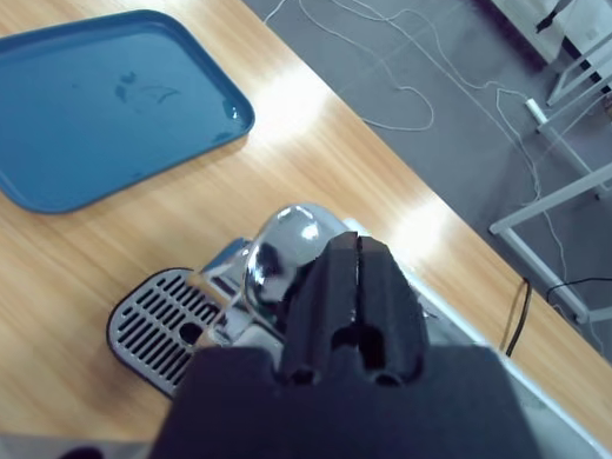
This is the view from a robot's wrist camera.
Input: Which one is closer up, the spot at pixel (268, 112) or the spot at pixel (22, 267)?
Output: spot at pixel (22, 267)
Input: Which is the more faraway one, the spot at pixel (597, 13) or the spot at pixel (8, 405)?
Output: spot at pixel (597, 13)
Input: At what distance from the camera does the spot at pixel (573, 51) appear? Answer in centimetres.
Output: 337.8
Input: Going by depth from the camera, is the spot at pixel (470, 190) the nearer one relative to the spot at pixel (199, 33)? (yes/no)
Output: no
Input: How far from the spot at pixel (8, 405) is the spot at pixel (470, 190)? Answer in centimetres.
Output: 193.1
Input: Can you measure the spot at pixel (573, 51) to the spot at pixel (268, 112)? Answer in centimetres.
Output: 433.2
